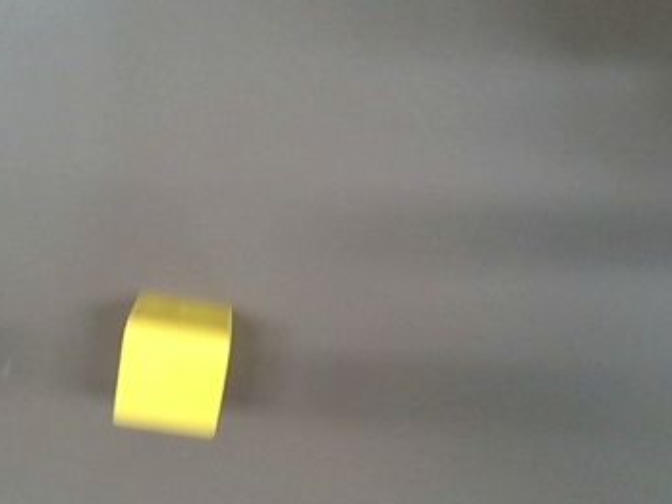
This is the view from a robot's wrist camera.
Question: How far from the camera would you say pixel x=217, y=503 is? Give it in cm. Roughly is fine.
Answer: ~41cm.

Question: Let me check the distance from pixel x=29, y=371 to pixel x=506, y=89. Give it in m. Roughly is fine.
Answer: ~0.29m.

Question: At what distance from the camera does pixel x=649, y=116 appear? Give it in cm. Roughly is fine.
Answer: ~40cm.

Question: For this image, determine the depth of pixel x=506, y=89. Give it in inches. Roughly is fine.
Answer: ~15in.

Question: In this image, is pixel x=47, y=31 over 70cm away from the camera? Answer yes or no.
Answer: No.

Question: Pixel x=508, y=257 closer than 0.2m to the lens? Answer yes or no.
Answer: No.

